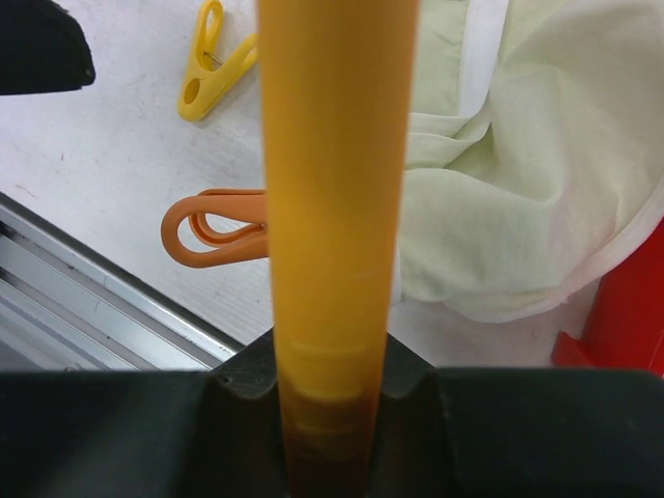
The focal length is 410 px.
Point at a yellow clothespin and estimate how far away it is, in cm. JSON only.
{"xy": [205, 85], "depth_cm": 20.5}
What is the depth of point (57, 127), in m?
0.242
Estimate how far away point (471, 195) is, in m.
0.115
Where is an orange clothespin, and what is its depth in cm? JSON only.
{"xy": [252, 199], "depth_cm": 9.6}
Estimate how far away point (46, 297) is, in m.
0.264
